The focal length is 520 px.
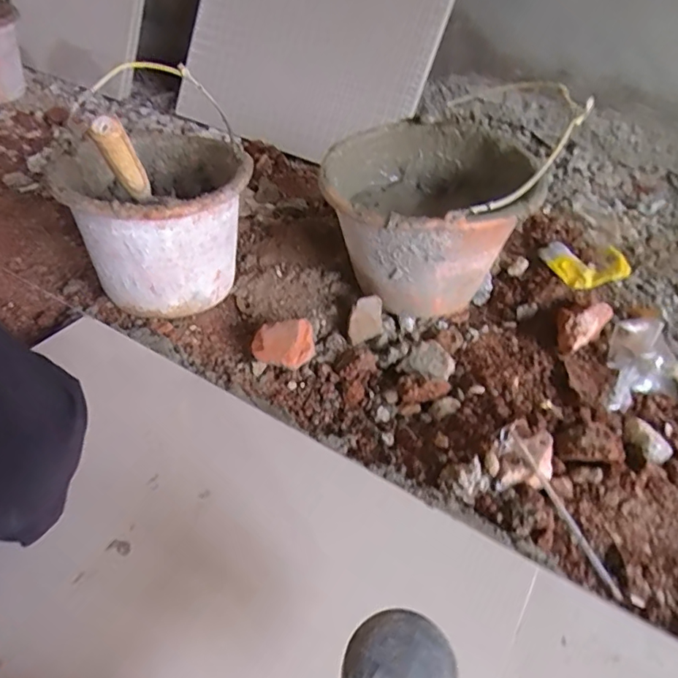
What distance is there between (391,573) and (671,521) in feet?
1.04

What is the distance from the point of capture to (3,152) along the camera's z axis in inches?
43.38

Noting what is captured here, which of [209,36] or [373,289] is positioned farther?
[209,36]

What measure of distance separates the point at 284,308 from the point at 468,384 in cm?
29.1

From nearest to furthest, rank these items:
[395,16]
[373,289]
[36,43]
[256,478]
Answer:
[256,478], [373,289], [395,16], [36,43]

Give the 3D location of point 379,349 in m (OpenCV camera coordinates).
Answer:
(0.057, 0.015, 0.727)

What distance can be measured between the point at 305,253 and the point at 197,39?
73.6 centimetres

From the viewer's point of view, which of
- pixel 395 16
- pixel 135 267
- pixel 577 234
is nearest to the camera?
pixel 135 267

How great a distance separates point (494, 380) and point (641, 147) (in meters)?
0.76

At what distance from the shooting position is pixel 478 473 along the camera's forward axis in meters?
0.55

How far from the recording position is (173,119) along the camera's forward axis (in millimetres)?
1275

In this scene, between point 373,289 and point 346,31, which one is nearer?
point 373,289

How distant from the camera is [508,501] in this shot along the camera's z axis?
0.52m

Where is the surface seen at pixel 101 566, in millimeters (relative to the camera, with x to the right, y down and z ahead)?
(-200, 192, 435)

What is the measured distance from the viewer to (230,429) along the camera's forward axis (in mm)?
546

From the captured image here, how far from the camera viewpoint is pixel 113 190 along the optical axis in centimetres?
76.3

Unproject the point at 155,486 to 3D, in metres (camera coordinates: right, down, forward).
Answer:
(-0.177, 0.143, 0.498)

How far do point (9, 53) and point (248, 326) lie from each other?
1132mm

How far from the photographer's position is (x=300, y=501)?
49.5 centimetres

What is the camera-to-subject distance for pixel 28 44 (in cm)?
157.3

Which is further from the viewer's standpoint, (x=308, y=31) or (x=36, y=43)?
(x=36, y=43)

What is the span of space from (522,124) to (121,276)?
0.94 m

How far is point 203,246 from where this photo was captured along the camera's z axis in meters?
0.66
